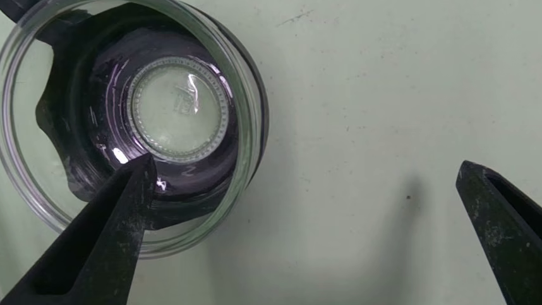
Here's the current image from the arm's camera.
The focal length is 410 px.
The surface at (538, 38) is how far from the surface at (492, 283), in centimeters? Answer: 9.4
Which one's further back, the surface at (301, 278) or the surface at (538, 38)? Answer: surface at (301, 278)
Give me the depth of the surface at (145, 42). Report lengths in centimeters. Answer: 14.5
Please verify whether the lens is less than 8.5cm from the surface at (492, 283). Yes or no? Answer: No.
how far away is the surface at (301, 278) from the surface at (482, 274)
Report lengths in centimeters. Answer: 7.3
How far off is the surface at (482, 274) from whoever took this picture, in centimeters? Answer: 15.8
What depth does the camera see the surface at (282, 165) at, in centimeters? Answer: 16.1
